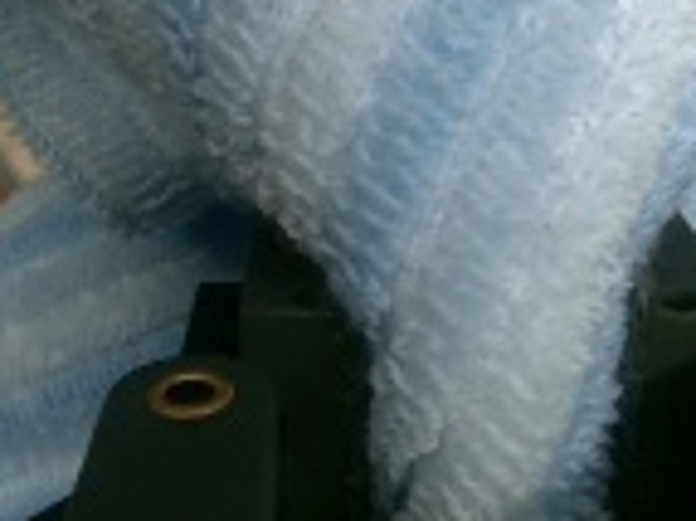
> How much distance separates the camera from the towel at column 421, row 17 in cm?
7.9
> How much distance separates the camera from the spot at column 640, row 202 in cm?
7.9
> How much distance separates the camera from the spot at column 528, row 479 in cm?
7.9
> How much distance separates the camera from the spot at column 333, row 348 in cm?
8.2
